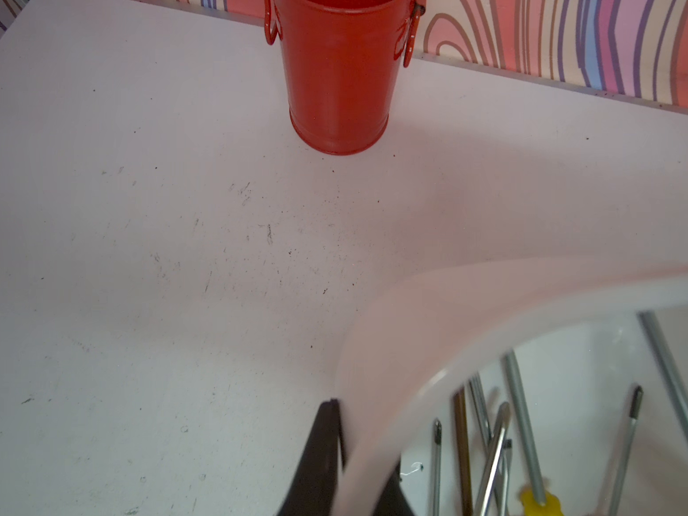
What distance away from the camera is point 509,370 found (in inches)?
8.19

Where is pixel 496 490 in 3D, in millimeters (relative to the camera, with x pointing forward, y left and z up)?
(188, -95, -136)

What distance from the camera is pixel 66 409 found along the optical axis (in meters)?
0.193

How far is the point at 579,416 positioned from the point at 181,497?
0.261 metres

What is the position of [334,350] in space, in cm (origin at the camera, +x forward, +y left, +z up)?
(21.2, 0.7, -6.2)

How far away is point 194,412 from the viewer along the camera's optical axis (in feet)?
0.642

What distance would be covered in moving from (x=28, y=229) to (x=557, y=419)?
1.339 ft

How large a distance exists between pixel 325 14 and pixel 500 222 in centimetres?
19.4

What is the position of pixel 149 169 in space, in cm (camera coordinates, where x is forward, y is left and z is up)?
(24.8, 16.5, 7.0)

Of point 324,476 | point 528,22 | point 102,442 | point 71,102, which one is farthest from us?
point 528,22

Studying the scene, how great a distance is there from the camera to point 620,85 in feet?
1.036

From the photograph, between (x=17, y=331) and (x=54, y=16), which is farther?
(x=54, y=16)

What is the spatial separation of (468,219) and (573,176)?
4.39 inches

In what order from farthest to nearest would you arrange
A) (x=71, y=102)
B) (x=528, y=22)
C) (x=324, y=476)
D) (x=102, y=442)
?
(x=528, y=22)
(x=71, y=102)
(x=102, y=442)
(x=324, y=476)

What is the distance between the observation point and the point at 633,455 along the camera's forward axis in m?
0.195

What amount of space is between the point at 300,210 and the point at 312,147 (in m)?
0.059

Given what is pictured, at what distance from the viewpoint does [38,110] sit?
0.852 feet

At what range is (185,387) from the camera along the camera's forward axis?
20.0cm

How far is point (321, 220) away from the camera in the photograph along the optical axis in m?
0.242

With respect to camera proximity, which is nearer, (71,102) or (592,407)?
(592,407)

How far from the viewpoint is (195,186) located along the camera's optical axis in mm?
245

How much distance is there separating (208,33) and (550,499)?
456 mm

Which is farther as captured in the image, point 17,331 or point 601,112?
point 601,112
